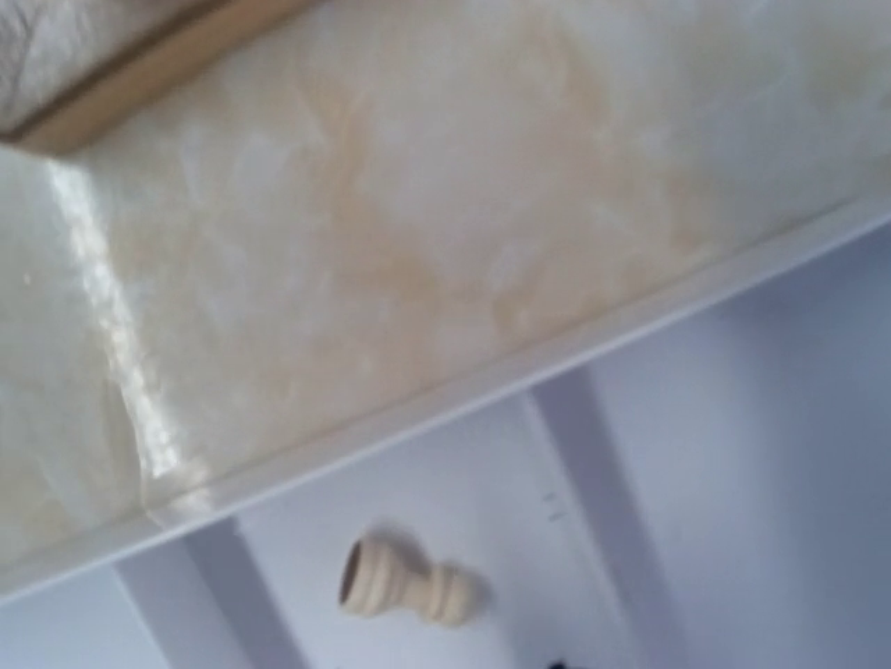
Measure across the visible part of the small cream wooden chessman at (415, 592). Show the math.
Physical size ≈ 3.0 cm
Opposite edges: (344, 569), (472, 612)
Size in the image = √((472 − 344)² + (612 − 569)²) = 135 px
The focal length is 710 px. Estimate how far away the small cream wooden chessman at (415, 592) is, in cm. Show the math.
Distance from the camera = focal length × physical size / size in the image = 710 × 3.0 / 135 = 15.8 cm
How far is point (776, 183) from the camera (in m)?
0.152
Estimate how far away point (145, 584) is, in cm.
14.4
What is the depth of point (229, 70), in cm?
14.4
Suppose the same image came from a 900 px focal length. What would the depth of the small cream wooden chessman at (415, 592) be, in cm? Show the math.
Distance from the camera = focal length × physical size / size in the image = 900 × 3.0 / 135 = 20.0 cm
